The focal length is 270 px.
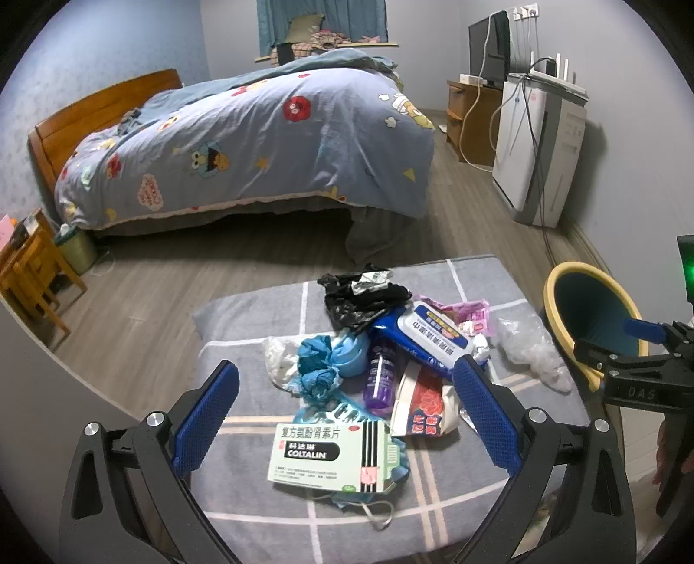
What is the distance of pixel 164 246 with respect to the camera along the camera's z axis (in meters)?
0.982

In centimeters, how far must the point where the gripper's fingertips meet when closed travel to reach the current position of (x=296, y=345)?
19.8

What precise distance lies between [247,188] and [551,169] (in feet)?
3.548

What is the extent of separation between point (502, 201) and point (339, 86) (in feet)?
2.940

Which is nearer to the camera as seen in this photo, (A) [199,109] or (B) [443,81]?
(A) [199,109]

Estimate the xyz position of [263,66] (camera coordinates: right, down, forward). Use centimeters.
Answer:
(-98.4, -259.9, 223.7)

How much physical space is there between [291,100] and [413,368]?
2.203 feet

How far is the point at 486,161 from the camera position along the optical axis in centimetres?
132.7

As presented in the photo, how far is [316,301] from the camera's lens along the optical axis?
408 millimetres

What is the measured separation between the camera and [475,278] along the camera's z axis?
1.354 ft

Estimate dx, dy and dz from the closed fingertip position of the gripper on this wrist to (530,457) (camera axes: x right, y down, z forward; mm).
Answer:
(49, 11, -83)

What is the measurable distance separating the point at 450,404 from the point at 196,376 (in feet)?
1.110

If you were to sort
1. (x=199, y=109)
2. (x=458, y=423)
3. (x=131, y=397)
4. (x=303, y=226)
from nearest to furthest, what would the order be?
(x=458, y=423)
(x=131, y=397)
(x=199, y=109)
(x=303, y=226)

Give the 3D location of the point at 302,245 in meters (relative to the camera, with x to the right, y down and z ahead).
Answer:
(-0.150, -0.140, 0.888)

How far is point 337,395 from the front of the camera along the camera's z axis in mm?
299

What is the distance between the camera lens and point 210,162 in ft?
2.226

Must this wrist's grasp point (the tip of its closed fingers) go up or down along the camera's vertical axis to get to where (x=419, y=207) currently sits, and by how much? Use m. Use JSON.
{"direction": "up", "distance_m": 0.247}

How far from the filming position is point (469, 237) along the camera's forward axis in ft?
2.833

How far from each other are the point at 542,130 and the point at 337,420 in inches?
41.45

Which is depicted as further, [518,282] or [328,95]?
[518,282]

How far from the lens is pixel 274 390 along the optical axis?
1.025 ft

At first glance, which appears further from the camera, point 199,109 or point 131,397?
point 199,109

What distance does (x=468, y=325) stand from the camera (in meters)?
0.341

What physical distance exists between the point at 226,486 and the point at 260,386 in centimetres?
14.1

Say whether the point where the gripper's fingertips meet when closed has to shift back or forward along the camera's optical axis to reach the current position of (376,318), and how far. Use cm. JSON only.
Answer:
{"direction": "forward", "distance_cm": 17.3}

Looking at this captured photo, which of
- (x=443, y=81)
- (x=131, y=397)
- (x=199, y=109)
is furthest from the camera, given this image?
(x=443, y=81)

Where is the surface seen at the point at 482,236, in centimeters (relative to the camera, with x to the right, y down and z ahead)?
(49.3, -18.3, 86.9)
